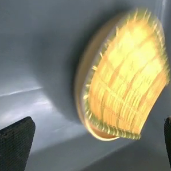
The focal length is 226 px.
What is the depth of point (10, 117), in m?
0.264
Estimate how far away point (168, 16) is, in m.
0.388
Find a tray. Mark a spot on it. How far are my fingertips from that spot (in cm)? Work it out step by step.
Where the fingertips would meet: at (97, 119), depth ~ 14.9 cm
Tray: at (125, 78), depth ~ 35.2 cm
Ahead = object depth - fingertip depth = 35.2 - 14.9 = 20.3 cm
Right of the fingertips ~ 3.5 cm
Down from the fingertips ~ -4.2 cm
Distance = sqrt(ahead**2 + right**2 + down**2) = sqrt(20.3**2 + 3.5**2 + (-4.2)**2) = 21.0 cm
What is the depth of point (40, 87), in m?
0.279
